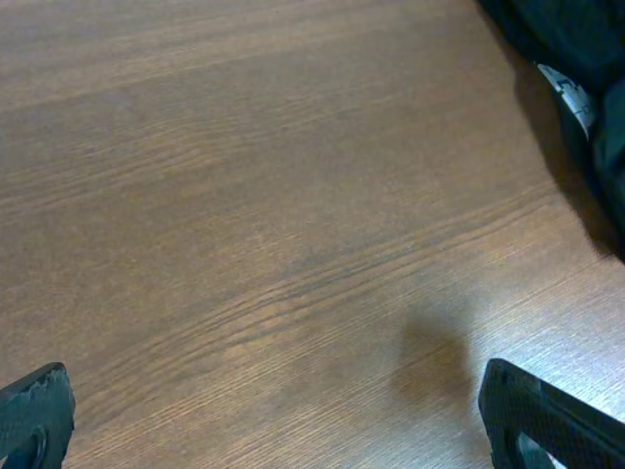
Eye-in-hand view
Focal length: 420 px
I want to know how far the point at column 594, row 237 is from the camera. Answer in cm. 47.7 cm
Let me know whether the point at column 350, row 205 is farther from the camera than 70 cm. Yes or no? no
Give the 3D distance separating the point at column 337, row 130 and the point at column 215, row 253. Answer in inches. 7.3 in
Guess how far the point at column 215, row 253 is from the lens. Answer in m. 0.351 m
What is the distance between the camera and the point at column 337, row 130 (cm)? 43.8 cm
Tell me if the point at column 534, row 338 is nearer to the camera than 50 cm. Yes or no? yes
